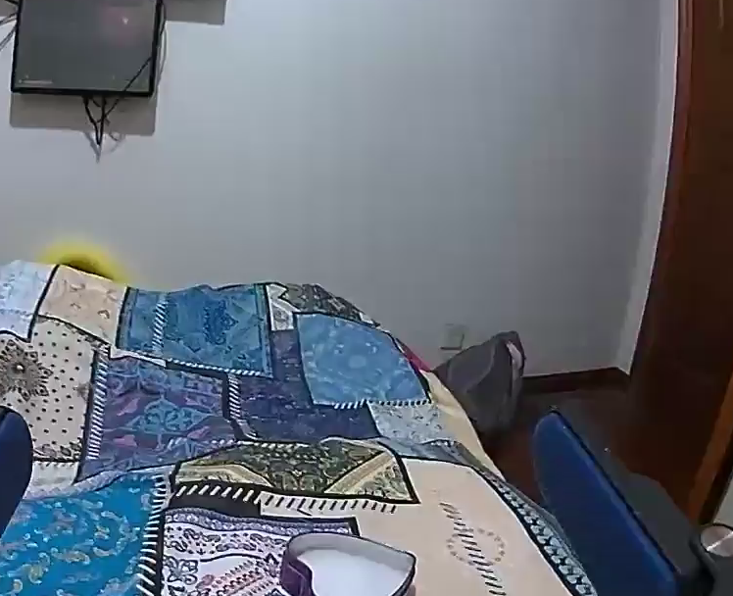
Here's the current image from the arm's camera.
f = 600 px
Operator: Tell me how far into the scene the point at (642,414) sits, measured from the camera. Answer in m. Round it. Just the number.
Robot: 2.17
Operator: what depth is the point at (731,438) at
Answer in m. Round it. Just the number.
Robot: 1.17
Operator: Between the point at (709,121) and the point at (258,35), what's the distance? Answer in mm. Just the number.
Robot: 1599
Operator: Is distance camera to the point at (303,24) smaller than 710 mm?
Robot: No
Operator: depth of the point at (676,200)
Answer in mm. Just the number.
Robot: 2060
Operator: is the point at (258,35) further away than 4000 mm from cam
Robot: No
